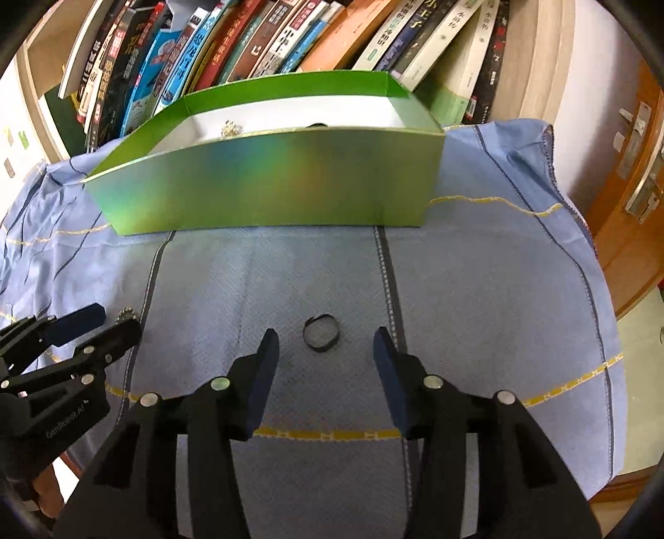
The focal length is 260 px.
Query: Which is closest to the camera between the green box at x=266, y=186 and the spot at x=252, y=58?
Result: The green box at x=266, y=186.
Query: What's the straight distance from the spot at x=381, y=289 over to the green box at x=266, y=186?
Result: 9.3 cm.
Query: Out of the spot at x=455, y=284 and the spot at x=360, y=394, which is closer in?
Result: The spot at x=360, y=394.
Query: Which is farther away in this picture, the spot at x=408, y=178 or the spot at x=383, y=217?
Result: The spot at x=383, y=217.
Query: How far from the spot at x=252, y=58 is the spot at x=383, y=217?
Result: 27.1 cm.
Query: Which lies at a shorter distance from the camera: the spot at x=381, y=289 or the spot at x=504, y=108?
Result: The spot at x=381, y=289.
